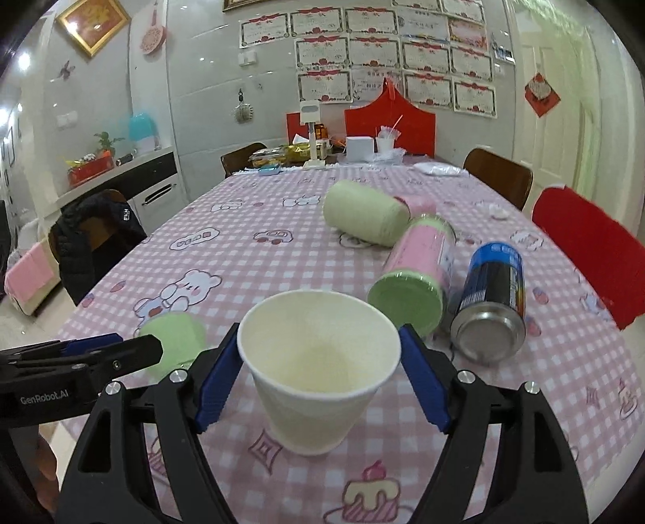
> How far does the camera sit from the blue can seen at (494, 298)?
about 147mm
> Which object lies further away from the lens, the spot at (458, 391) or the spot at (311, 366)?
the spot at (311, 366)
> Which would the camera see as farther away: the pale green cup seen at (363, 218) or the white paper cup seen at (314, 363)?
the pale green cup
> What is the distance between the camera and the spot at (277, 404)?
about 88mm
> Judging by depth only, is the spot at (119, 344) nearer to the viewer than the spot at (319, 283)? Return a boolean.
true
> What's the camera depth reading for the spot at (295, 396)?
about 79mm
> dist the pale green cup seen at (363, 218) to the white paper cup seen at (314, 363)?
about 225mm
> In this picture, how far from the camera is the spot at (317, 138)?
about 1072mm
